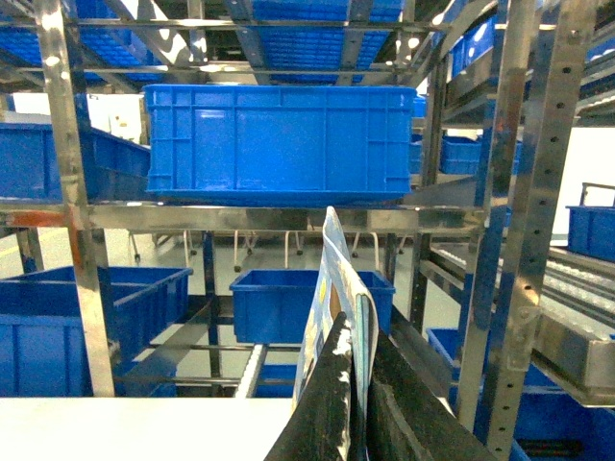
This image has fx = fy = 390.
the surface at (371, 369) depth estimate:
7.6 centimetres
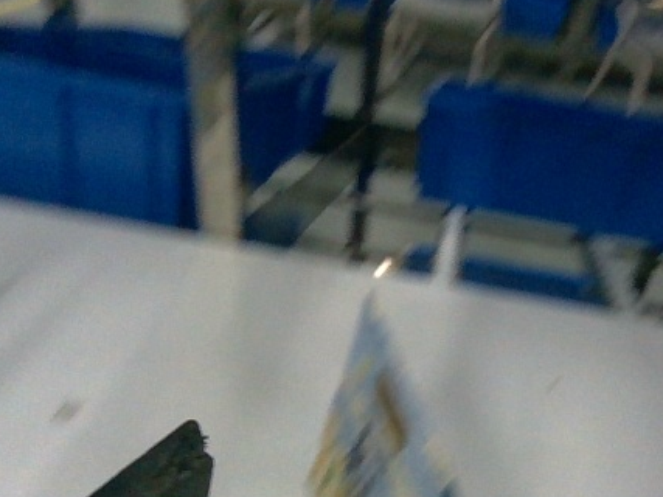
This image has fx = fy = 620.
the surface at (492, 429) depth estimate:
44.3 centimetres
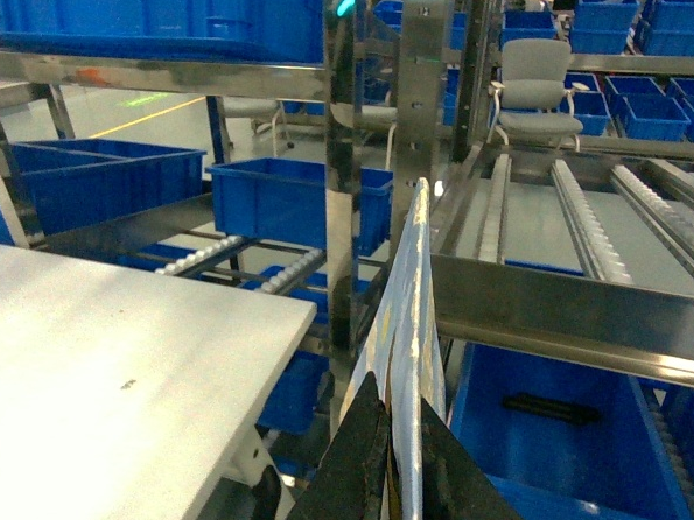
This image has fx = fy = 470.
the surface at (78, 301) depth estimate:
75.6 centimetres
